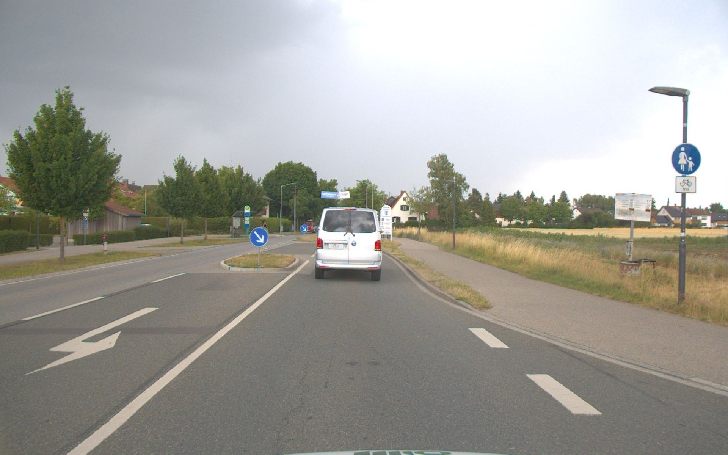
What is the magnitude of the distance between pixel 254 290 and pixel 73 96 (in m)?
19.8

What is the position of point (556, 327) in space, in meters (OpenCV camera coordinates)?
(2.92, 1.55, 9.59)

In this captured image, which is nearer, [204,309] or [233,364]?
[233,364]

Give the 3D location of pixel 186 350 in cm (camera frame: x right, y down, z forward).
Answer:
(-217, 143, 724)

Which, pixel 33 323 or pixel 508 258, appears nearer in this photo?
pixel 33 323

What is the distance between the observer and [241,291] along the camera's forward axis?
44.7 ft

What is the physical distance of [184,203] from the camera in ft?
151

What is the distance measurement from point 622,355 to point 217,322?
5752 mm

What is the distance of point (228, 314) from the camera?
10.0 meters

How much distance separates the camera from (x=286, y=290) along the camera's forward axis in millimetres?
14076

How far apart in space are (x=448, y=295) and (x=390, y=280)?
14.0ft

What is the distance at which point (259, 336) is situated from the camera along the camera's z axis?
8.28m

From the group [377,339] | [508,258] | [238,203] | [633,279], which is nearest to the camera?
[377,339]

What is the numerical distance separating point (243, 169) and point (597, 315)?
192ft

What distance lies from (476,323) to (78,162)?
2388cm

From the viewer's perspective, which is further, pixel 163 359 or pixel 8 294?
pixel 8 294

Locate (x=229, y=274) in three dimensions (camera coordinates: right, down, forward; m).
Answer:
(-4.10, 1.42, 17.89)

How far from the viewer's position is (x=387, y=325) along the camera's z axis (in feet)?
31.4

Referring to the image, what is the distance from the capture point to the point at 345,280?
1690 cm

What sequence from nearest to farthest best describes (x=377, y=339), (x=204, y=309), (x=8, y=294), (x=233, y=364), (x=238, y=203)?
(x=233, y=364), (x=377, y=339), (x=204, y=309), (x=8, y=294), (x=238, y=203)

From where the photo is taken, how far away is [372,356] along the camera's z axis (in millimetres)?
7288

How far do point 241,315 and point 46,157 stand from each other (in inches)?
823

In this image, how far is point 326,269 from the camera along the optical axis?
16.3 metres
